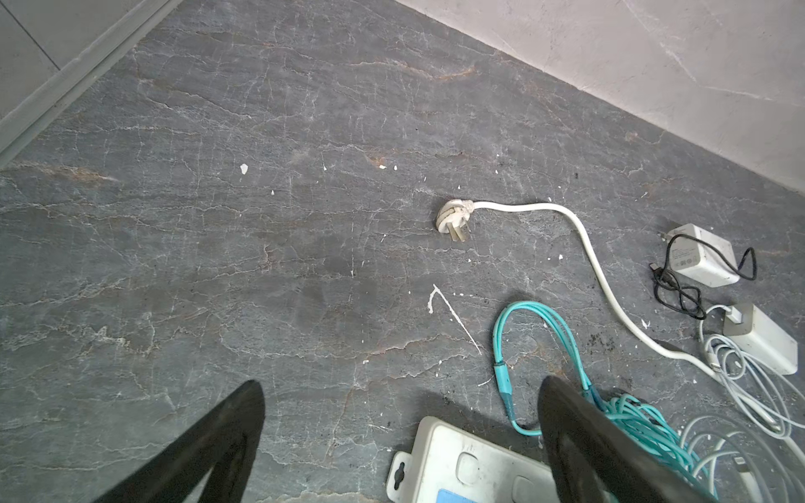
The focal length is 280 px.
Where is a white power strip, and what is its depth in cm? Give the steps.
Pixel: (457, 468)
Edges: (393, 459), (531, 459)
Size in pixels = 531 - 393 = 138 px
Actual size ≈ 9.7 cm
Distance = focal length * actual size / size in pixels = 280 * 9.7 / 138 = 19.7 cm
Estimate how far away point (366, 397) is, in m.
0.214
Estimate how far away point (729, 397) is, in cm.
29.8
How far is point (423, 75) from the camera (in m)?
0.365
